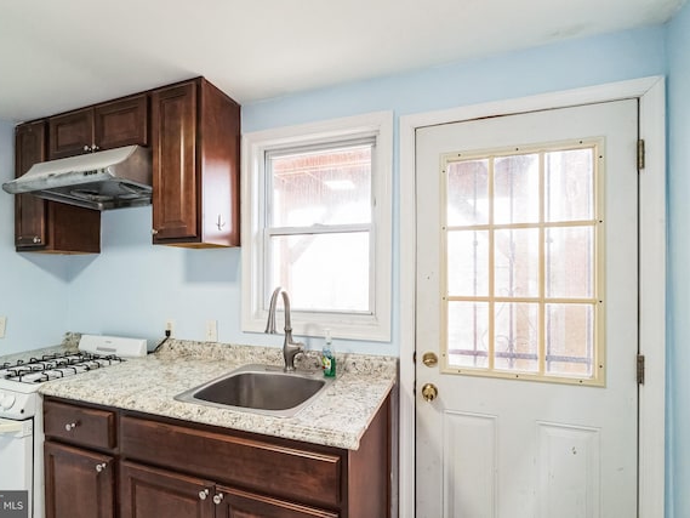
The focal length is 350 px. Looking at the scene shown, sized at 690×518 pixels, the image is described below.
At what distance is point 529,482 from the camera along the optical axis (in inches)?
55.4

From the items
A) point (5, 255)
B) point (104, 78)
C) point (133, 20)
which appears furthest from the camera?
point (5, 255)

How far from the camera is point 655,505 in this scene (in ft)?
4.13

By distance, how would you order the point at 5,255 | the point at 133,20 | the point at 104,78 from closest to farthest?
1. the point at 133,20
2. the point at 104,78
3. the point at 5,255

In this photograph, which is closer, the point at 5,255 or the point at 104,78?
the point at 104,78

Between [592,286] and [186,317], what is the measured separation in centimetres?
198

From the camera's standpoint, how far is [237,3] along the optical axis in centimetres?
117

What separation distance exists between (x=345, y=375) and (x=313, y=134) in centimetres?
118

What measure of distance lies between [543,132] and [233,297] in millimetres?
1648

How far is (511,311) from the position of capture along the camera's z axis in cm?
145

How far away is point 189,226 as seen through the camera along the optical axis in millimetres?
1602

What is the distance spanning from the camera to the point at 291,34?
1.34 metres

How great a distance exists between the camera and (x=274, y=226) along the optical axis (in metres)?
1.92

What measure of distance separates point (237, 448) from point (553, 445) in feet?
3.94

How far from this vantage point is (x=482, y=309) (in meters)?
1.49

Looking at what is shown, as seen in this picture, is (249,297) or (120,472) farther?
(249,297)

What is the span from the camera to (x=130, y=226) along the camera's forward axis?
214 cm

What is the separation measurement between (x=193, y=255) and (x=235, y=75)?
0.98m

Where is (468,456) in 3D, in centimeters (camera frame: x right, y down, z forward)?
(52, 83, 148)

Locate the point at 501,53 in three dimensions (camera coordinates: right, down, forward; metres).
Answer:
(0.65, -0.86, 1.48)

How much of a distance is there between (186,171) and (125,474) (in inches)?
50.6

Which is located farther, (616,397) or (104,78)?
(104,78)

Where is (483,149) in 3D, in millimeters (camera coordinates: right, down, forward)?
(582, -462, 1493)
